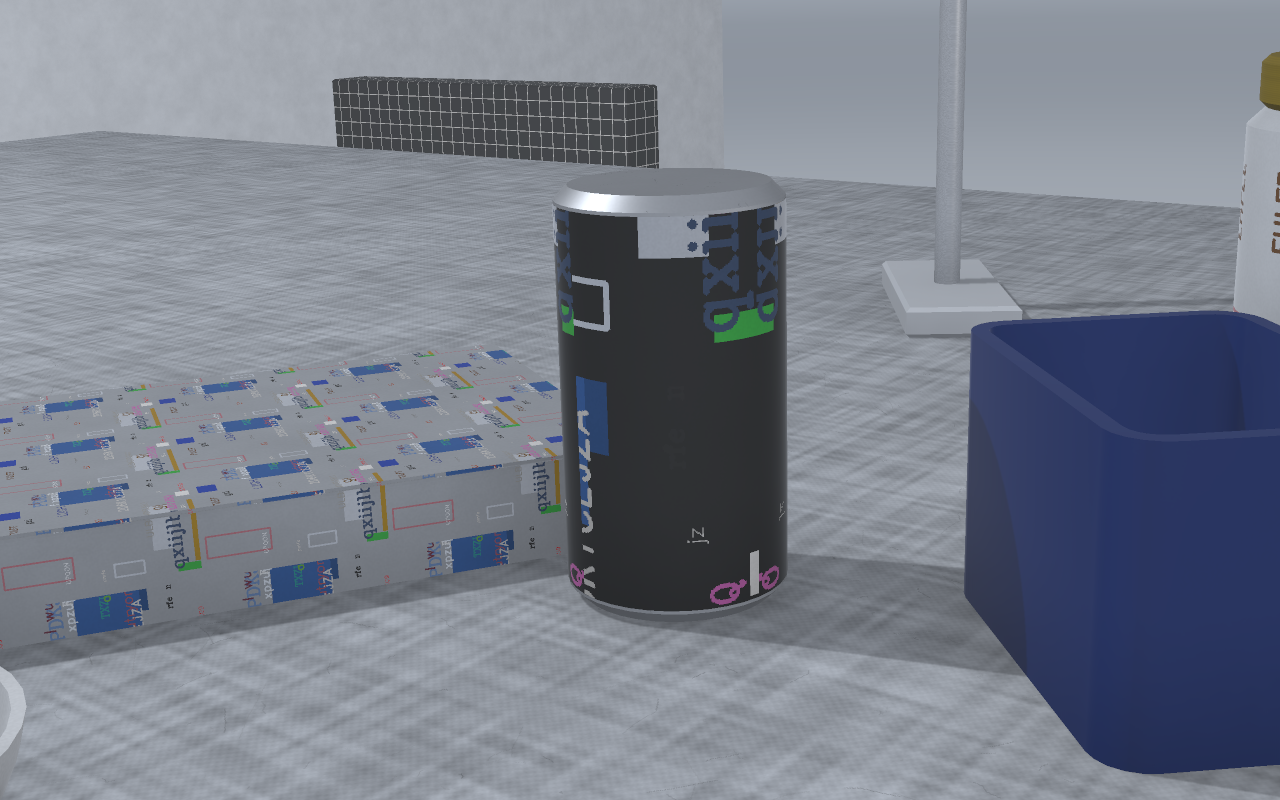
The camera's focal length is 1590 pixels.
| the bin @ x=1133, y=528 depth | 350 millimeters |
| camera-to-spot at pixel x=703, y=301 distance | 427 millimeters |
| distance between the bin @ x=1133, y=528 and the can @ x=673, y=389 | 133 millimeters |
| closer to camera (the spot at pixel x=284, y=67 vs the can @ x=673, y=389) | The can @ x=673, y=389 |
